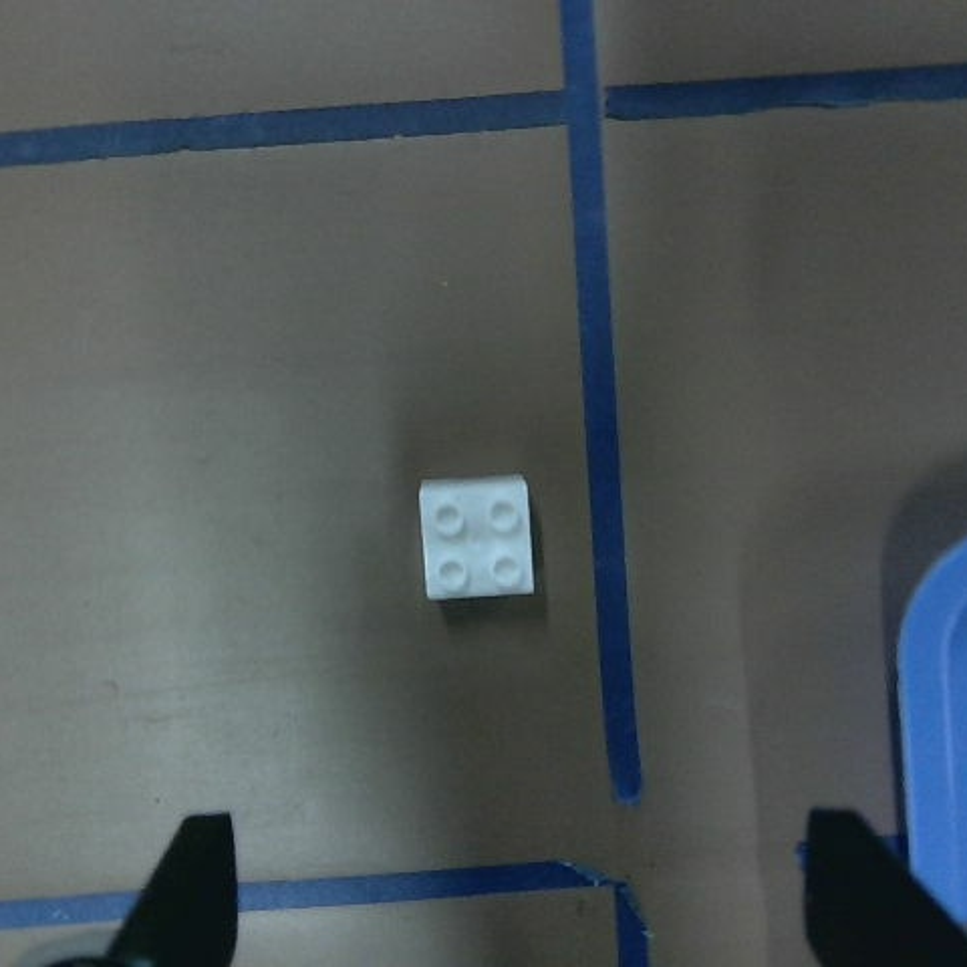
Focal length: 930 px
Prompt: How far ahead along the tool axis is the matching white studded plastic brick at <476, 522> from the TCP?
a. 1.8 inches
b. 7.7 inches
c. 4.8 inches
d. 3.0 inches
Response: c.

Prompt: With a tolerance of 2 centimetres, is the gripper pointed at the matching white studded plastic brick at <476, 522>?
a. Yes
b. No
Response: b.

